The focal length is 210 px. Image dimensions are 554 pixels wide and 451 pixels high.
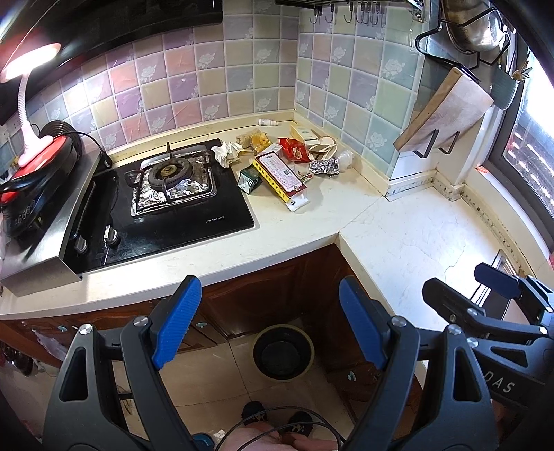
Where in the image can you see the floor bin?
[283,354]

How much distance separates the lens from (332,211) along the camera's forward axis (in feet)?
1.667

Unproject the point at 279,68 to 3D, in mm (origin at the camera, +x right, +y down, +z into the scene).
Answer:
(29, -636, 691)

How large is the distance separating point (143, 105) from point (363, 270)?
91.2 centimetres

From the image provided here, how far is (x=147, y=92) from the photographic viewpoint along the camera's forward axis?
58.2 cm

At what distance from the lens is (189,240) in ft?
1.479

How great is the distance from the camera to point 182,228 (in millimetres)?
472

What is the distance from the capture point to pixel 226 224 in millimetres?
482

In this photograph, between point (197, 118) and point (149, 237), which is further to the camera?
point (197, 118)

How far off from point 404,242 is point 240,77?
795 mm

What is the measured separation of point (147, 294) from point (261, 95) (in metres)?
0.813

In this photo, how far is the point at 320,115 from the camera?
28.03 inches

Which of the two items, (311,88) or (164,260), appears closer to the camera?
(164,260)

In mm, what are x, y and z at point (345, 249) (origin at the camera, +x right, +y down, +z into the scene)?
(165, 56, 457)

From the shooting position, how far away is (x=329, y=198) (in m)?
0.538

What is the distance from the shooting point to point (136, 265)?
1.317 ft

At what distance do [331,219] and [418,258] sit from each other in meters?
0.235
